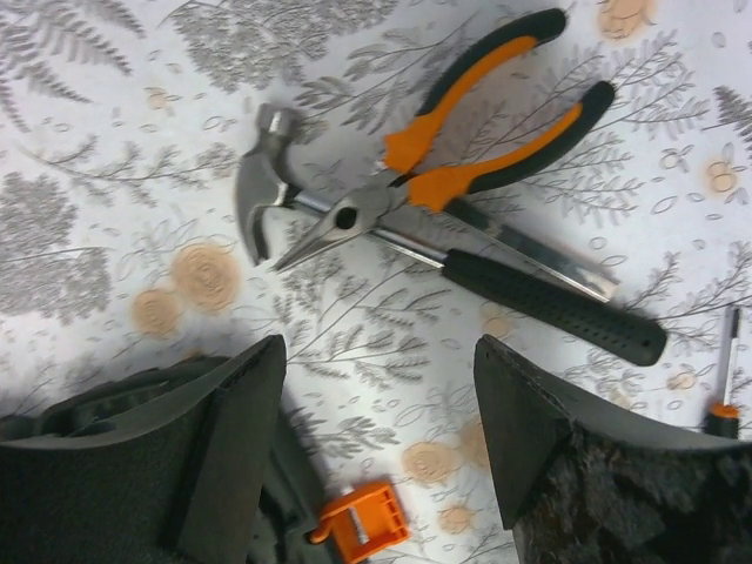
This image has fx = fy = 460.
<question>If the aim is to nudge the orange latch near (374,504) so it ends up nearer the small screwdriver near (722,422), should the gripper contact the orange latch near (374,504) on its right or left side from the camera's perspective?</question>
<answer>left</answer>
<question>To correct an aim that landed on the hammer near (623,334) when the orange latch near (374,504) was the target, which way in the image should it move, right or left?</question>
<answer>left</answer>
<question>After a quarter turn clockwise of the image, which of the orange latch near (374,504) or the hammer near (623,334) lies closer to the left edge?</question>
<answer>the orange latch</answer>
